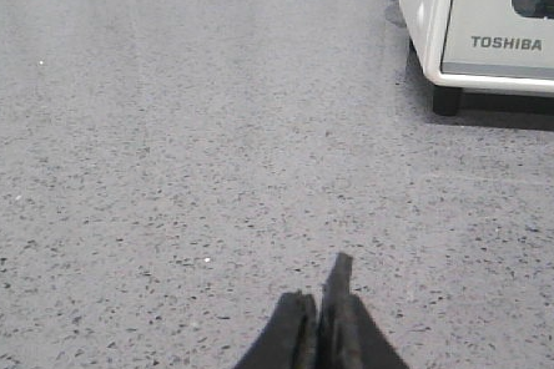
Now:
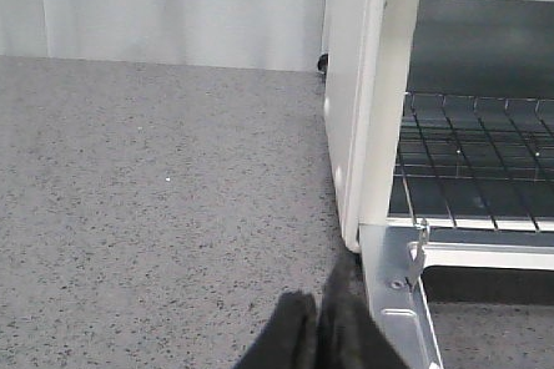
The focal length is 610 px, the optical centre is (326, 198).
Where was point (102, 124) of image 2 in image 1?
[176, 20]
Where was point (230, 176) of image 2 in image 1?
[301, 58]
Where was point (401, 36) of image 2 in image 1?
out of view
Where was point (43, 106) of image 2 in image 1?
[118, 7]
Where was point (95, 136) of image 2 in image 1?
[169, 27]
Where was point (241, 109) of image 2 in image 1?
[311, 16]
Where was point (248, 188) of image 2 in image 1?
[321, 67]
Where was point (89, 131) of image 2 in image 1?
[163, 24]
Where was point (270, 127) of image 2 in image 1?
[340, 29]
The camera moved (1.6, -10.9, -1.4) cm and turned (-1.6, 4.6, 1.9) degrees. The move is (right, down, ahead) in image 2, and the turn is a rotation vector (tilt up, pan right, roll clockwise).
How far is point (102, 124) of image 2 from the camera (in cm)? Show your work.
Match in image 1: (176, 20)
Lens distortion: small
Corrected for the turn = (176, 20) rotated by (1.6, -4.6, -1.9) degrees = (115, 3)
Disparity in y = 3 − 124 = -121 px
Pixels from centre = 3 − 198 = -195 px
Depth = (focal length × move down − pixels from centre × move ahead) ÷ disparity = (610 × (-10.9) − (-195) × (-1.4)) ÷ (-121) = (-6649 − 273) ÷ (-121) = -6922 ÷ (-121) = 57.2 cm
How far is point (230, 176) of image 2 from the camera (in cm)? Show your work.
Match in image 1: (301, 58)
Lens distortion: small
Corrected for the turn = (301, 58) rotated by (1.6, -4.6, -1.9) degrees = (246, 41)
Disparity in y = 41 − 176 = -135 px
Pixels from centre = 41 − 198 = -157 px
Depth = (focal length × move down − pixels from centre × move ahead) ÷ disparity = (610 × (-10.9) − (-157) × (-1.4)) ÷ (-135) = (-6649 − 219.8) ÷ (-135) = -6868.8 ÷ (-135) = 50.9 cm
